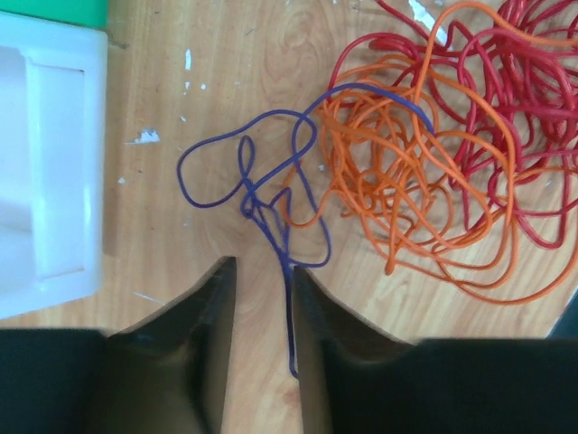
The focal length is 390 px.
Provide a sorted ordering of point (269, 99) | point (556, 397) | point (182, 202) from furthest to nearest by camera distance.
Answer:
point (182, 202) → point (269, 99) → point (556, 397)

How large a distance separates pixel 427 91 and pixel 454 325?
0.402 ft

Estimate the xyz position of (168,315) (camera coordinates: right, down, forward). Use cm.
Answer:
(-2.9, 2.3, 9.0)

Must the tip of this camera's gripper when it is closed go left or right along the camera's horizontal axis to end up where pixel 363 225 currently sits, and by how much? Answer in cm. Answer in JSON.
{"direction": "right", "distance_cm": 4.4}

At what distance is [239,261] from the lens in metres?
0.209

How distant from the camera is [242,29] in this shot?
0.557ft

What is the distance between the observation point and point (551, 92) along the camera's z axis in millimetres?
160

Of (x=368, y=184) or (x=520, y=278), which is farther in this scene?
(x=520, y=278)

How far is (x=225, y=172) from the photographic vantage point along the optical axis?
0.193 meters

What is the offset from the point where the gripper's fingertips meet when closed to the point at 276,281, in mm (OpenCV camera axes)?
(3, 15, 63)

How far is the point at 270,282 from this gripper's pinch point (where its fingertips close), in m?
0.065

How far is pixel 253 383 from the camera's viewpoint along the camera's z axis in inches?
9.35

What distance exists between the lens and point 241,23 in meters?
0.169

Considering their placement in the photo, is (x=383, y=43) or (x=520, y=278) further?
(x=520, y=278)

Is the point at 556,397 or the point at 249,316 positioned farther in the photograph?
the point at 249,316

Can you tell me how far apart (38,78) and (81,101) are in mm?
17

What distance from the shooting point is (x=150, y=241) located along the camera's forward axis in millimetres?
209

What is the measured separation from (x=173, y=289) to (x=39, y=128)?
11.0cm

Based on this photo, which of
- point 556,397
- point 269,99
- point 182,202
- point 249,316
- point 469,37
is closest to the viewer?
point 556,397

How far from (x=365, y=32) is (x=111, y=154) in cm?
13.4

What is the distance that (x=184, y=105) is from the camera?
0.183 metres

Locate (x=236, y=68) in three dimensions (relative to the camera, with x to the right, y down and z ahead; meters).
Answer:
(-0.024, -0.067, 0.176)

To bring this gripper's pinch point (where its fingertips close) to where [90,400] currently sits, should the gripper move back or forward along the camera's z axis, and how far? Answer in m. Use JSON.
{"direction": "back", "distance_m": 0.116}

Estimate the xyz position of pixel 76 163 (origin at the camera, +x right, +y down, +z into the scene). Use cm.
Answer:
(-9.0, -2.3, 15.8)

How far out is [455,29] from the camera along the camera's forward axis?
0.163 metres

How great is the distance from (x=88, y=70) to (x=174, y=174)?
6.2cm

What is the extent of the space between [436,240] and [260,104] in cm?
10.7
